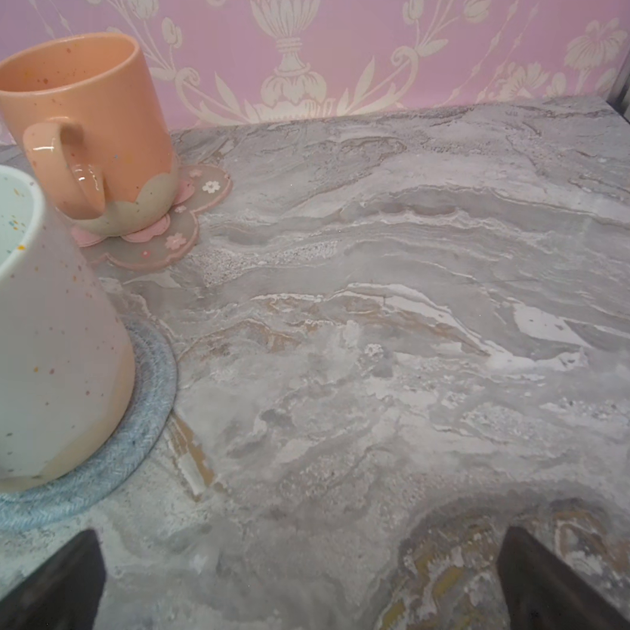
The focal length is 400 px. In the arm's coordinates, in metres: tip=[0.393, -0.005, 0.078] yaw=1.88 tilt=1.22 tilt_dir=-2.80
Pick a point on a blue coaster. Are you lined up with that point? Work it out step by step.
Blue coaster: at (49, 503)
Spot straight below the gripper: (311, 613)
Error right in the picture ≈ -0.110 m
Error up in the picture ≈ 0.036 m
Picture right, in the arm's axes = (cos(yaw), sin(yaw)) = (cos(1.88), sin(1.88)) = (-0.304, 0.953)
Picture up, in the arm's axes = (-sin(yaw), cos(yaw)) = (-0.953, -0.304)
Move = error right · picture right + error up · picture up = -0.110 · (-0.304, 0.953) + 0.036 · (-0.953, -0.304) = (-0.001, -0.116) m
New position = tip + move = (0.393, -0.005) + (-0.001, -0.116) = (0.392, -0.121) m
Distance to move = √((-0.001)² + (-0.116)²) = 0.116 m
Lined up (within 0.02 m)? 0.116 ≥ 0.02, so no
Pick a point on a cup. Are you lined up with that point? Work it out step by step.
Cup: at (73, 90)
Spot straight below the gripper: (311, 613)
Error right in the picture ≈ -0.114 m
Error up in the picture ≈ 0.196 m
Picture right, in the arm's axes = (cos(yaw), sin(yaw)) = (cos(1.88), sin(1.88)) = (-0.304, 0.953)
Picture up, in the arm's axes = (-sin(yaw), cos(yaw)) = (-0.953, -0.304)
Move = error right · picture right + error up · picture up = -0.114 · (-0.304, 0.953) + 0.196 · (-0.953, -0.304) = (-0.152, -0.168) m
New position = tip + move = (0.393, -0.005) + (-0.152, -0.168) = (0.241, -0.173) m
Distance to move = √((-0.152)² + (-0.168)²) = 0.227 m
Lined up (within 0.02 m)? 0.227 ≥ 0.02, so no
